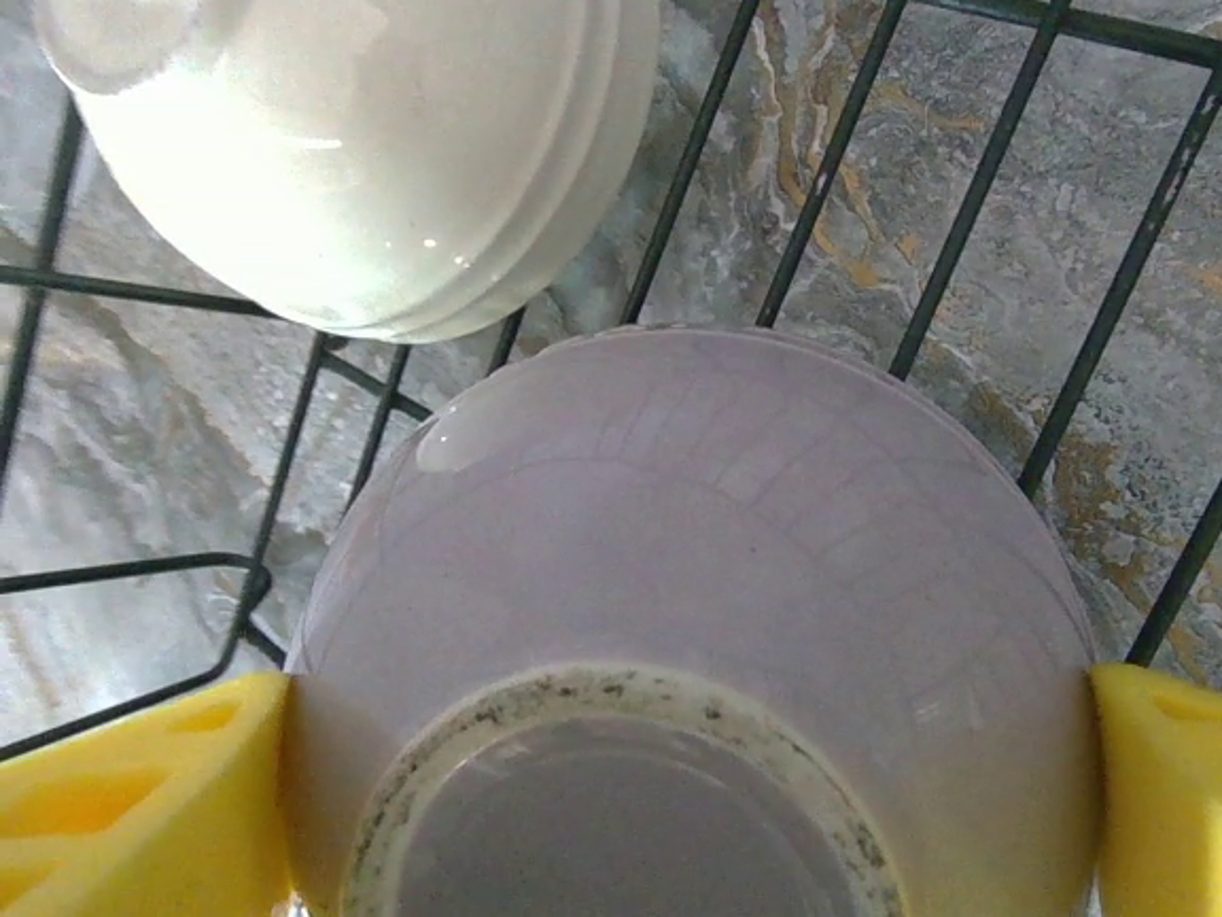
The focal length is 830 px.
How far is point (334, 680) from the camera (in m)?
0.085
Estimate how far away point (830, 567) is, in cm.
8.0
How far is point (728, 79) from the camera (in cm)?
17.0
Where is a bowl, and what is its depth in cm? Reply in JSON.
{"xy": [690, 625], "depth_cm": 7.7}
